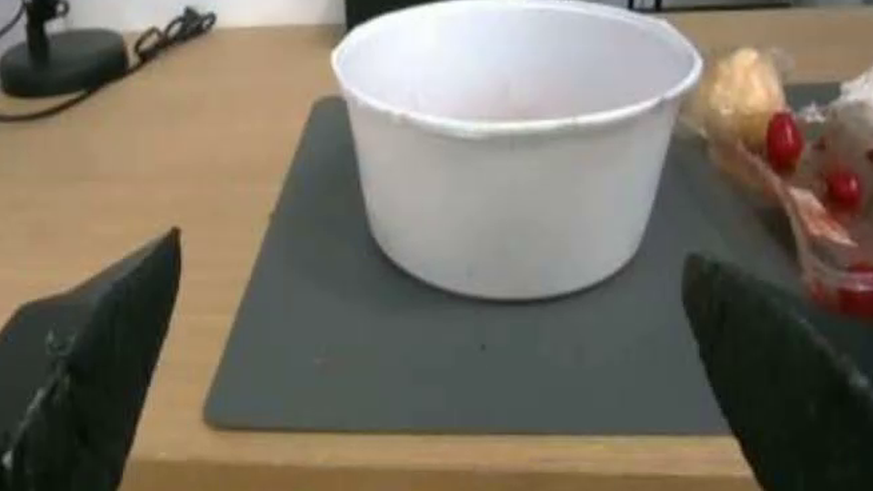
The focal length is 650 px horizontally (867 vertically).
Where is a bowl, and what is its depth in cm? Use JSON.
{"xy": [513, 150], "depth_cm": 32.9}
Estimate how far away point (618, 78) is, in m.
0.463
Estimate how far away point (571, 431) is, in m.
0.312
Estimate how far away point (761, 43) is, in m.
0.730
